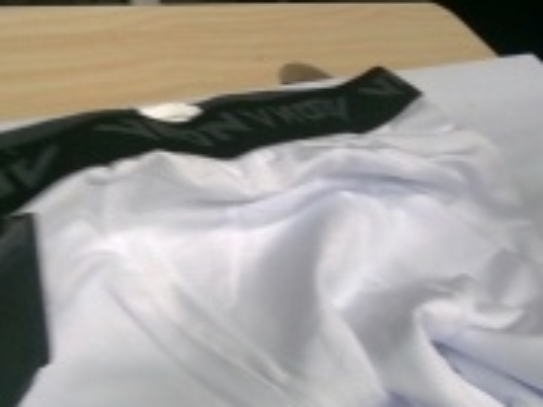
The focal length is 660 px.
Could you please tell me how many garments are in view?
Just one garment.
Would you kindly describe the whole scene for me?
A crumpled piece of fabric, mostly pale with a dark band that has lettering on it, lies on a light surface. Behind it is a wood-grain surface, and the picture is a little blurry.
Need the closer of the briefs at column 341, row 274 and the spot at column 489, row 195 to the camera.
The closer one is the briefs at column 341, row 274.
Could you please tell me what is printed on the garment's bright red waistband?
The waistband is actually black, with grey lettering.
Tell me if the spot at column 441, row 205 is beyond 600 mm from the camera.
No
